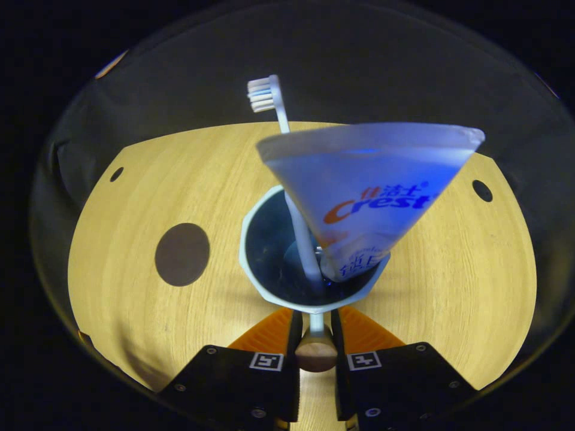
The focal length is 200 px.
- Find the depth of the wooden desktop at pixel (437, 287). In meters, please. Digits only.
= 0.130
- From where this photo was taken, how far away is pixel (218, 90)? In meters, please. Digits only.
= 0.241
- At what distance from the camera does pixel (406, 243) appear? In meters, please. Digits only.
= 0.158
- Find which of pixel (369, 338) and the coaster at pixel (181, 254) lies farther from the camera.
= coaster at pixel (181, 254)
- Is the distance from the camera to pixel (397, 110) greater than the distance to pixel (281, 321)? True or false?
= True
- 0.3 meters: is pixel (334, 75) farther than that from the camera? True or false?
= False
